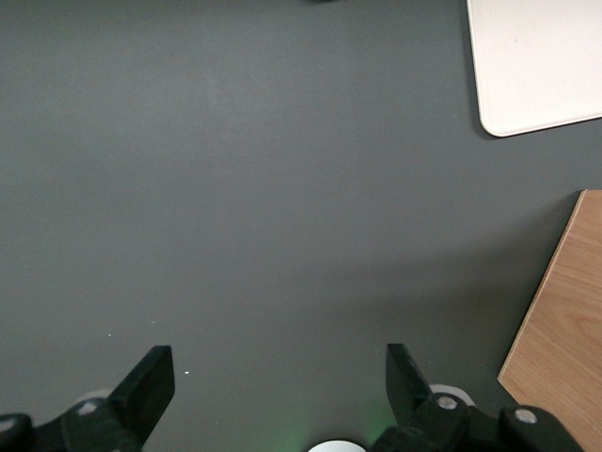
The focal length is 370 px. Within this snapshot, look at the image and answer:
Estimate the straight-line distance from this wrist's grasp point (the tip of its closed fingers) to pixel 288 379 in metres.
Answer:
0.520

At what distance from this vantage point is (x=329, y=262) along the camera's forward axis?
0.601m

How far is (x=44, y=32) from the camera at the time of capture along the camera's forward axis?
0.544 meters

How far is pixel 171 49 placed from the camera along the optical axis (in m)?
0.546

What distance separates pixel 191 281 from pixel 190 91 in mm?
302

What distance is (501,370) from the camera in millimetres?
616

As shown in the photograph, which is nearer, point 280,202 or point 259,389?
point 280,202

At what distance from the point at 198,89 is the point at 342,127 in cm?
22.9

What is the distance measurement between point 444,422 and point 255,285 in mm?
530

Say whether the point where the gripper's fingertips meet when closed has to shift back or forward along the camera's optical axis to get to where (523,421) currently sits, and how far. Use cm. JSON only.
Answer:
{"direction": "back", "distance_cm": 7.1}

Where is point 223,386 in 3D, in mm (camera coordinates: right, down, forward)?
(-142, 275, 644)

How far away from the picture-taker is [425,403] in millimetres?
104

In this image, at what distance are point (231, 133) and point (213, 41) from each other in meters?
0.135

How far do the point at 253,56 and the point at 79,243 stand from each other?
0.414m

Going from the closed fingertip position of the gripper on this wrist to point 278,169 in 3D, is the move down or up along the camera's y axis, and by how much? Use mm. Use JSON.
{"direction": "up", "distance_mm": 150}

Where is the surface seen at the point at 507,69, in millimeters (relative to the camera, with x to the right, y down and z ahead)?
(306, -243, 544)

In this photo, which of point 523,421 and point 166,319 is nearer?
point 523,421

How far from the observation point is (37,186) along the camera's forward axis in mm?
586

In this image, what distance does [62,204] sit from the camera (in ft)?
1.936

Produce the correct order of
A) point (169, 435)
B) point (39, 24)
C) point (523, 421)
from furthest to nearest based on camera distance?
point (169, 435) > point (39, 24) > point (523, 421)

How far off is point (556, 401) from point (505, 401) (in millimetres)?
170

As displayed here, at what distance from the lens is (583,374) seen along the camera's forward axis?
461 millimetres

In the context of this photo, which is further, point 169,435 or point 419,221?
point 169,435

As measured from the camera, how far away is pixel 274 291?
24.07 inches

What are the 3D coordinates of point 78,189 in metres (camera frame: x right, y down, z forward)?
(-0.364, -0.066, 0.586)

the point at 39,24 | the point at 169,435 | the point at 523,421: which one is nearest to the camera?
the point at 523,421

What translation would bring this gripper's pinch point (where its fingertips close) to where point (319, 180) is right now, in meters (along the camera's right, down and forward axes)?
(0.037, -0.132, 0.415)
